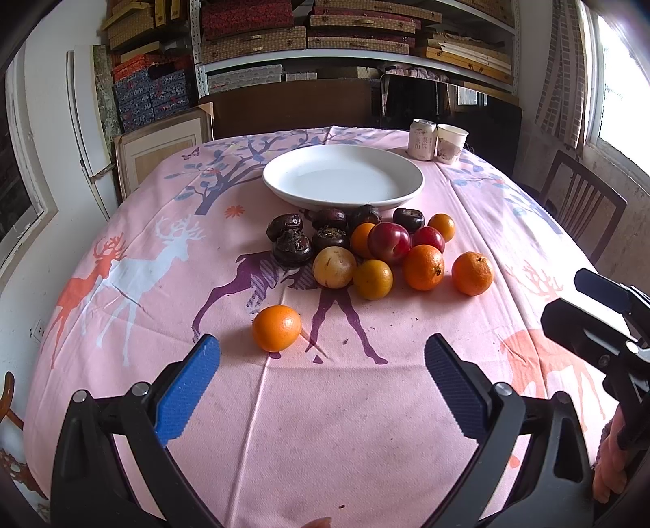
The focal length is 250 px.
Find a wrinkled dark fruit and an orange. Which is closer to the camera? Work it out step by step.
Wrinkled dark fruit: at (283, 222), depth ≈ 26.9 cm
Orange: at (276, 325), depth ≈ 18.1 cm
Compare the depths: 18.1 < 26.9
Answer: orange
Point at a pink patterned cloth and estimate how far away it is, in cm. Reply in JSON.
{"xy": [341, 427], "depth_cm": 14.6}
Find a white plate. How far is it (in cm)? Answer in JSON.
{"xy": [346, 176], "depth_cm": 41.1}
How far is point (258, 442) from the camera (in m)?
0.137
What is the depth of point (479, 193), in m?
0.386
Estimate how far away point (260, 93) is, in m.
1.005
